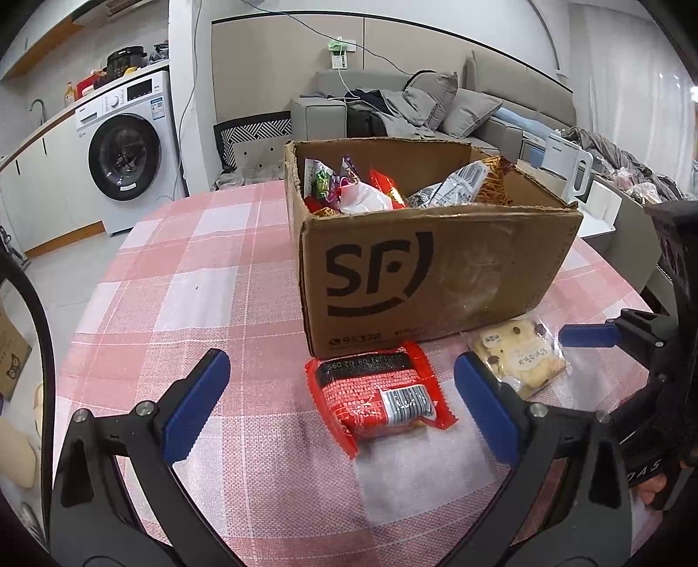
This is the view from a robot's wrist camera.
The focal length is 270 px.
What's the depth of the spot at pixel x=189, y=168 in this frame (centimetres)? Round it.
Depth: 147 centimetres.

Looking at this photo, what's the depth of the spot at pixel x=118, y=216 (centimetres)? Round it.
It's roughly 141 centimetres from the lens.

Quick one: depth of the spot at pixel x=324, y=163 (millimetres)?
279 millimetres.

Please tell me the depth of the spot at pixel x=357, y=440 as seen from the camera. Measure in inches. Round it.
About 6 inches.

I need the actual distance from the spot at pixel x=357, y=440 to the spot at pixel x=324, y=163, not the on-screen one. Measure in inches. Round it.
Around 11 inches.

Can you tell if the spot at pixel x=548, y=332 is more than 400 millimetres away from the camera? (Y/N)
N

